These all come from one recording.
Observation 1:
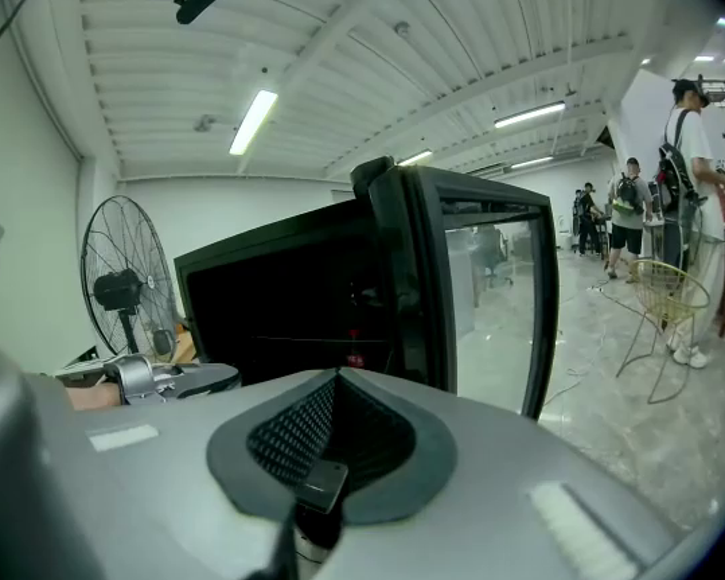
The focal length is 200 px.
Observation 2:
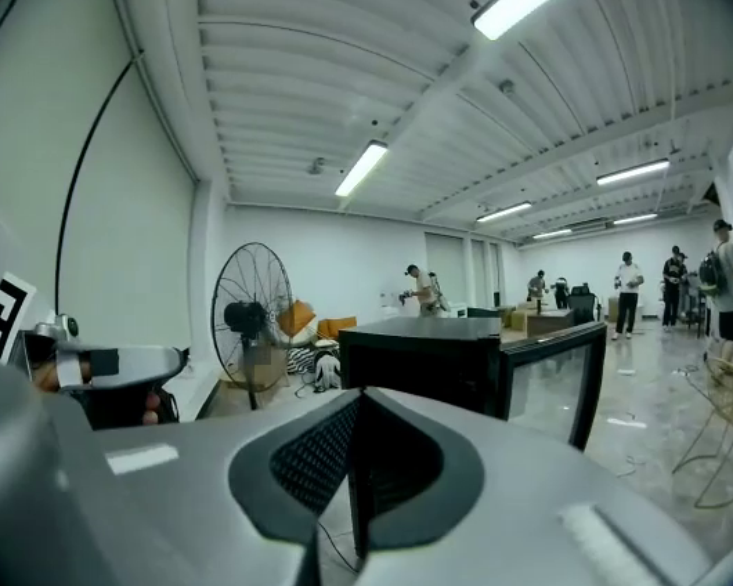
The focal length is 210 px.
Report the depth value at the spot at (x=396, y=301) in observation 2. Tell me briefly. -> 485.9 cm or so.
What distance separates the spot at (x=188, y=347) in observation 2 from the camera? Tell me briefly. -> Close to 217.8 cm.
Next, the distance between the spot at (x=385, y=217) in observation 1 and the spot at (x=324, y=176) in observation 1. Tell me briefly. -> Estimated: 520.7 cm.
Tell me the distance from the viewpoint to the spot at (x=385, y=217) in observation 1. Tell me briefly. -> Maybe 15.2 cm.
